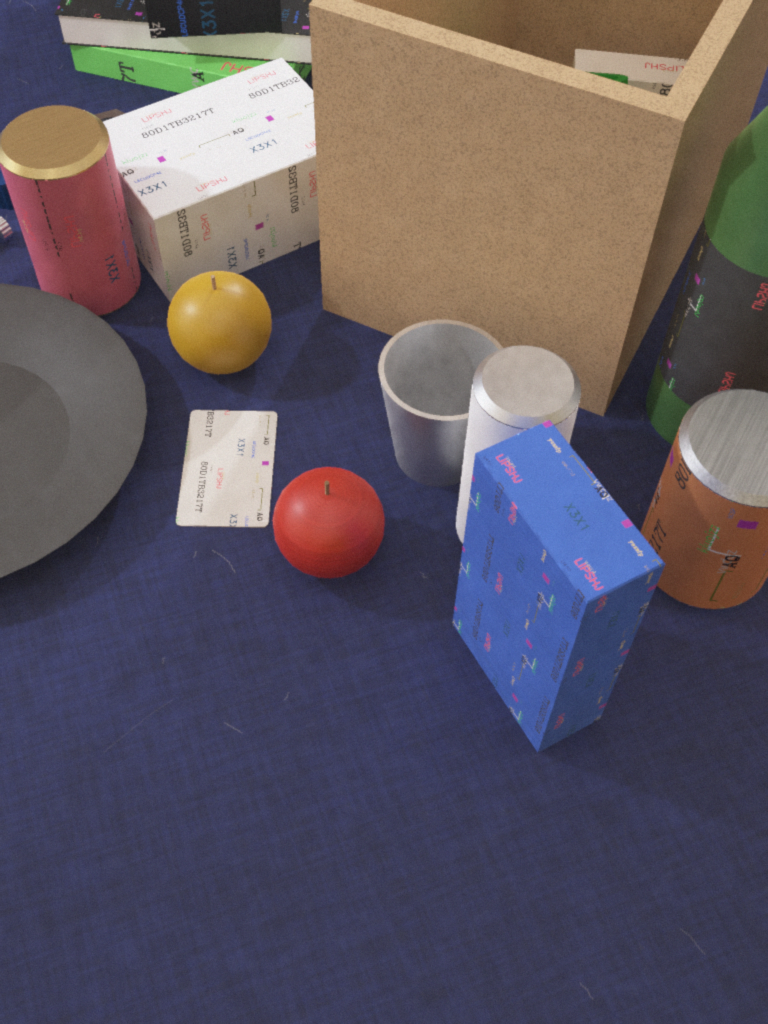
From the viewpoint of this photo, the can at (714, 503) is 21.9 inches away.
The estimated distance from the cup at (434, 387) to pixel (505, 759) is 9.0 inches.
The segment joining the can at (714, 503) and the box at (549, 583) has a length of 4.9 inches.
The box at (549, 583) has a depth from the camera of 18.9 inches.
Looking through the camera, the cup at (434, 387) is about 26.9 inches away.
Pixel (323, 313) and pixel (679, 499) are 11.4 inches apart.
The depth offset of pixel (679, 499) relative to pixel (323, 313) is -7.0 inches.
